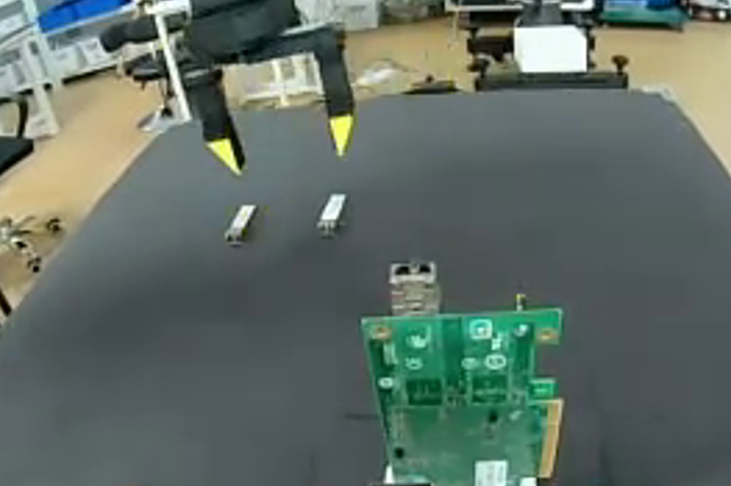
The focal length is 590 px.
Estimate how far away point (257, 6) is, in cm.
34.9
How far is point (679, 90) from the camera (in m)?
2.37
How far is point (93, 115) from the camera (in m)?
3.35
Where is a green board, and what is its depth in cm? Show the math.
Location: (465, 398)
Edge pixels: (380, 413), (550, 405)
Apparent size = √((550 - 380)² + (413 - 405)²) = 170 px
Actual size ≈ 6.3 cm
Depth = focal length × actual size / apparent size = 590 × 6.3 / 170 = 21.9 cm
